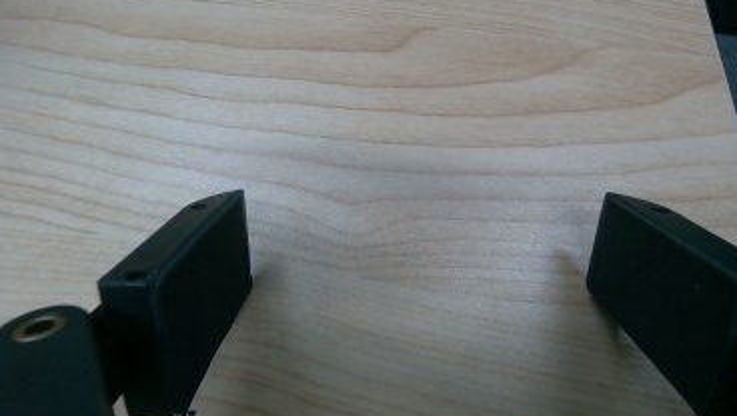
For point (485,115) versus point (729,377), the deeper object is point (485,115).
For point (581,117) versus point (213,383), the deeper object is point (581,117).
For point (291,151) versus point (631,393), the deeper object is point (291,151).
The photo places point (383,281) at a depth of 10.4 centimetres.
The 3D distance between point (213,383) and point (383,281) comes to 4.4 centimetres.
